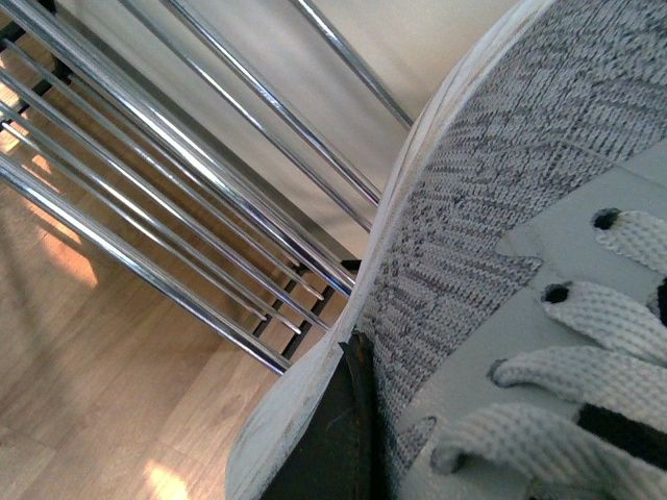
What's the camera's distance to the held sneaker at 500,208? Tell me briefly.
78 mm, roughly.

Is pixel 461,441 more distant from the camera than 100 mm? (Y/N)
N.

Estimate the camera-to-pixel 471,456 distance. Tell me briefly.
Somewhere near 60 mm.

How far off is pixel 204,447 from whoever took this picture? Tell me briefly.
About 664 mm.

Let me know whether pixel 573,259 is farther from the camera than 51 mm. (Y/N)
Y.

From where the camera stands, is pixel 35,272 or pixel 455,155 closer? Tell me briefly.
Pixel 455,155 is the nearer one.

